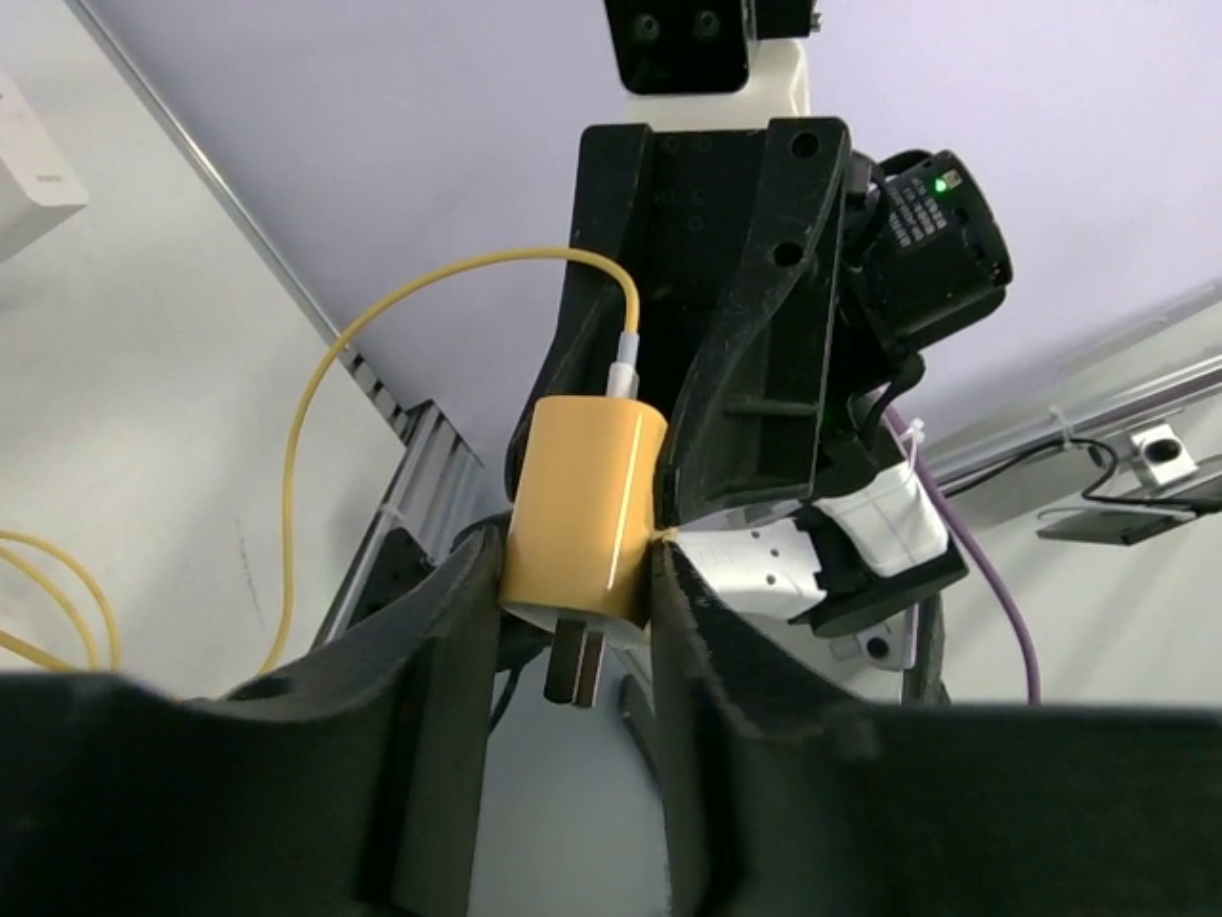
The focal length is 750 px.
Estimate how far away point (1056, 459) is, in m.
0.72
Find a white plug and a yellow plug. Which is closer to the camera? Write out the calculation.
White plug: pixel (44, 191), depth: about 26.7 cm
Yellow plug: pixel (583, 533), depth: about 13.8 cm
Compare the depths: 13.8 < 26.7
Closer: yellow plug
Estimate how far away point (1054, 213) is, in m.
0.65
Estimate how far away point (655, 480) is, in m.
0.15
